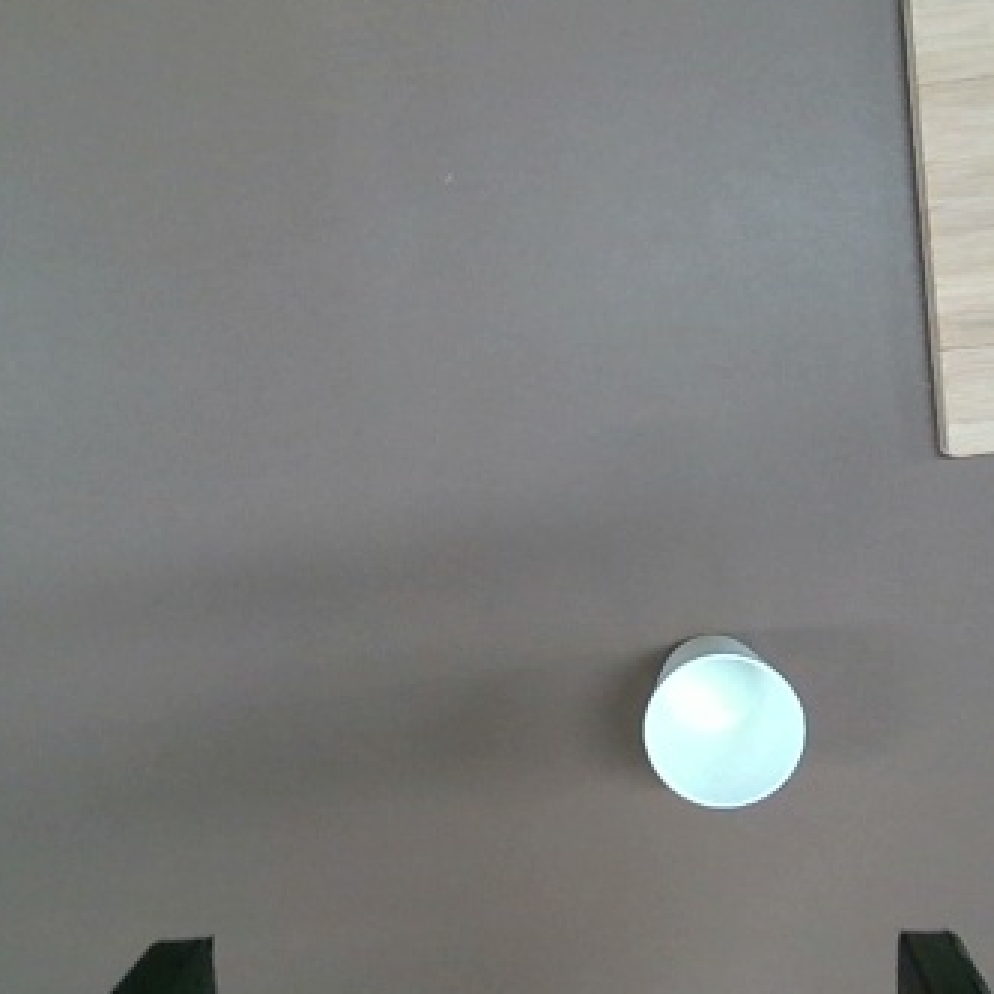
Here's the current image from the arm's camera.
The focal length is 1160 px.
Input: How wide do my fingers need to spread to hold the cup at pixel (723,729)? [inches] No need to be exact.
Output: My estimate is 3 inches.
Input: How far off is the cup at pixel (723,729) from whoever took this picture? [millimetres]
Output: About 553 millimetres.
